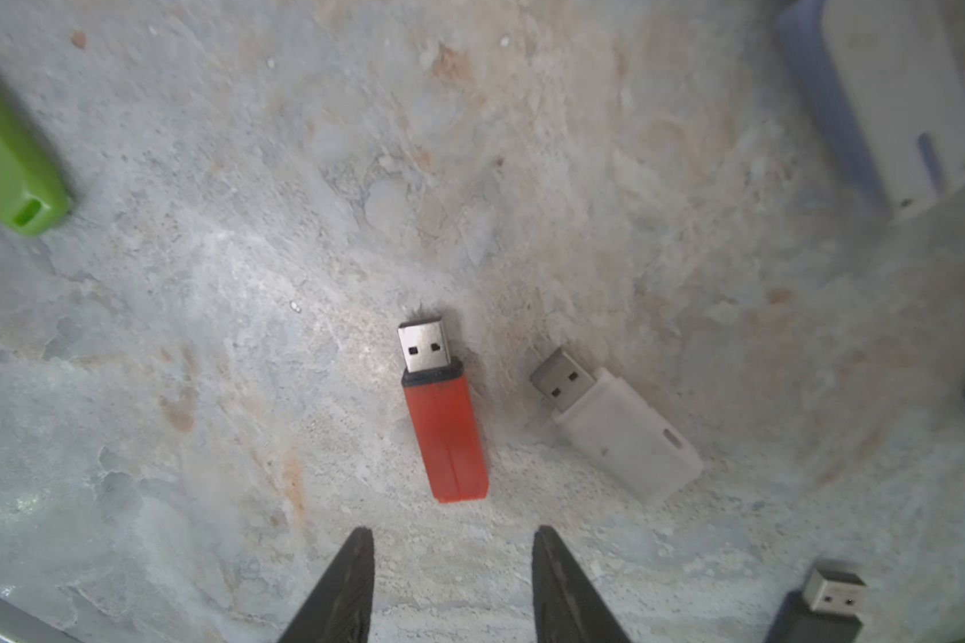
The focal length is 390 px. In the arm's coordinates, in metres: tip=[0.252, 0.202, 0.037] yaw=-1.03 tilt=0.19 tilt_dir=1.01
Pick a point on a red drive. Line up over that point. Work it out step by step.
Red drive: pixel (444, 429)
Where the gripper would land: (461, 481)
Offset right in the image ~ -0.005 m
Offset up in the image ~ 0.016 m
Image right, in the arm's axes = (cos(yaw), sin(yaw)) = (cos(-1.03), sin(-1.03)) = (0.515, -0.857)
Image up, in the arm's axes = (-sin(yaw), cos(yaw)) = (0.857, 0.515)
Move = offset right * image right + offset up * image up = -0.005 * (0.515, -0.857) + 0.016 * (0.857, 0.515) = (0.011, 0.013) m
Goal = tip + move = (0.252, 0.202) + (0.011, 0.013) = (0.263, 0.215) m
Length of the move = sqrt(0.011**2 + 0.013**2) = 0.017 m
Lined up before moving (within 0.02 m)? 0.017 < 0.02, so yes
